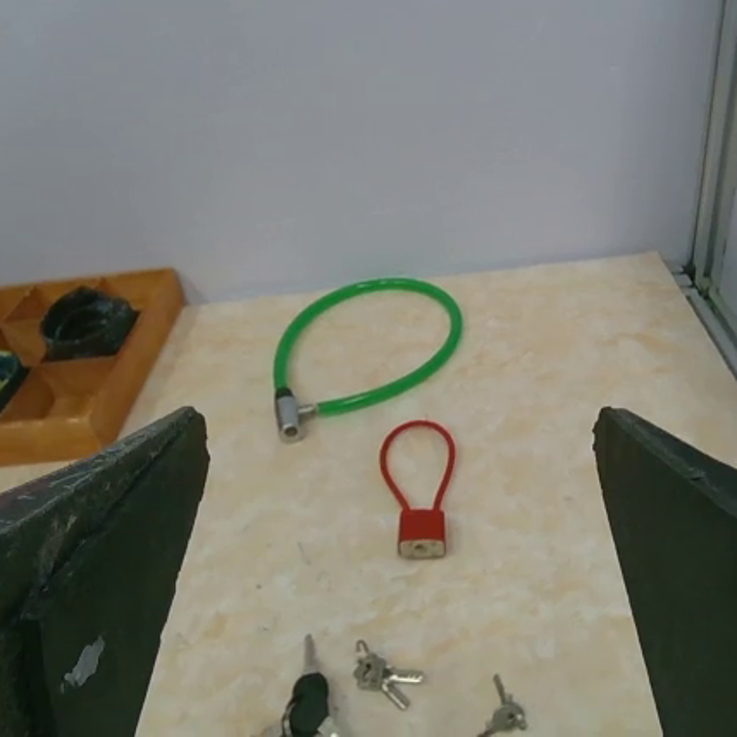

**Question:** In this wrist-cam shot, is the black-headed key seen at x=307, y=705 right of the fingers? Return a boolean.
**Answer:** False

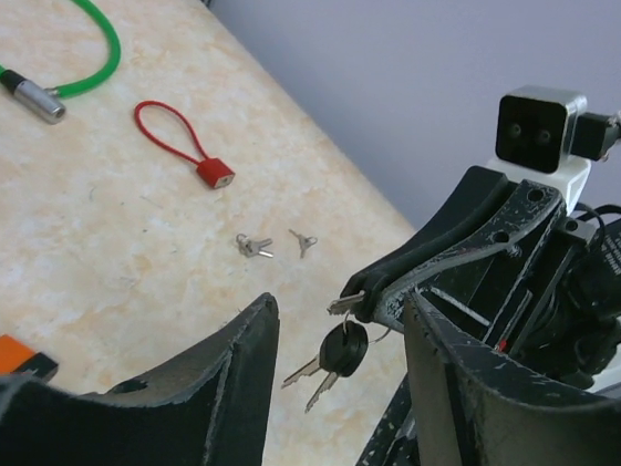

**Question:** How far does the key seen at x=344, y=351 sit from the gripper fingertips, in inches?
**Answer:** The fingertips are 1.7 inches from the key seen at x=344, y=351.

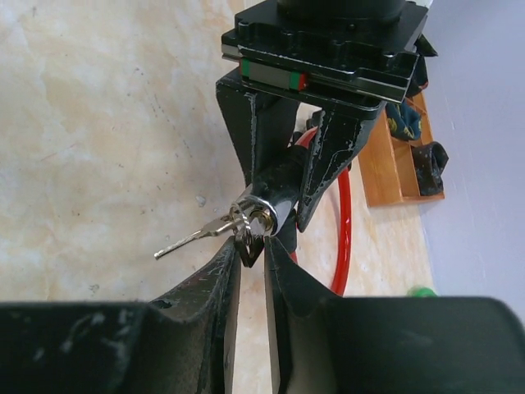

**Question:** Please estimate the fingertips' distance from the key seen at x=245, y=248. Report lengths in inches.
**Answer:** roughly 0.5 inches

